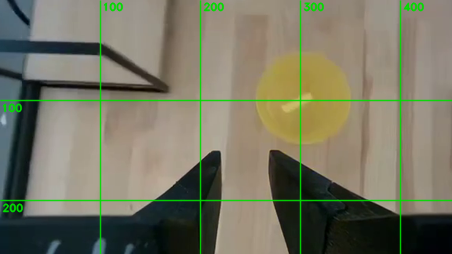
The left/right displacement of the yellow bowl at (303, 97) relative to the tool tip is 10.1 centimeters to the right.
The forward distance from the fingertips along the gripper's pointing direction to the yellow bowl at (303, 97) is 25.4 centimeters.
